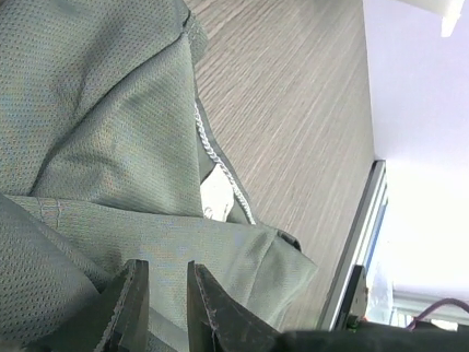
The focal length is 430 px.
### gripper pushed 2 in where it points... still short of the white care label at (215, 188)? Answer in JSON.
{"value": true}

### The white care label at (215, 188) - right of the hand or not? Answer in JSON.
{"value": true}

